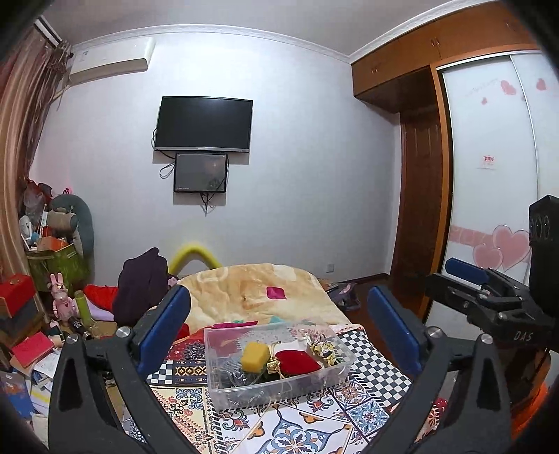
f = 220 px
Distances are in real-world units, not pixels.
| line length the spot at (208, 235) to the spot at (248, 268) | 75.8 centimetres |
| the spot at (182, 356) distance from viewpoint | 42.1 centimetres |
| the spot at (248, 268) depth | 100.0 centimetres |
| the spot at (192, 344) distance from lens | 48.7 centimetres |
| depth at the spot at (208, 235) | 162.4 centimetres |
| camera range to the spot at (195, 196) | 153.9 centimetres |
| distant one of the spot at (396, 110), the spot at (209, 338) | The spot at (396, 110) |
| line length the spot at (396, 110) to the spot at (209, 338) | 269.3 centimetres |
